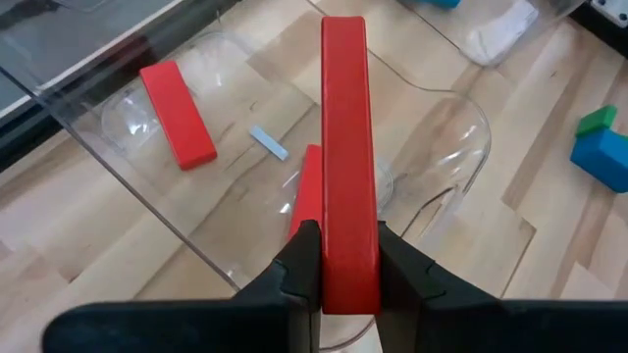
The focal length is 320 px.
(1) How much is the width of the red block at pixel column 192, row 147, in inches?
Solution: 1.1 in
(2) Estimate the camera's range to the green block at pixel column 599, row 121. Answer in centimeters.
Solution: 31.5 cm
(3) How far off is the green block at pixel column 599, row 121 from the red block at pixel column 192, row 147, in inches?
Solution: 15.2 in
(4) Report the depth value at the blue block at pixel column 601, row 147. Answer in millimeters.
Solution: 302 mm
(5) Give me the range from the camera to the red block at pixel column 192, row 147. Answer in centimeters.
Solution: 24.1 cm
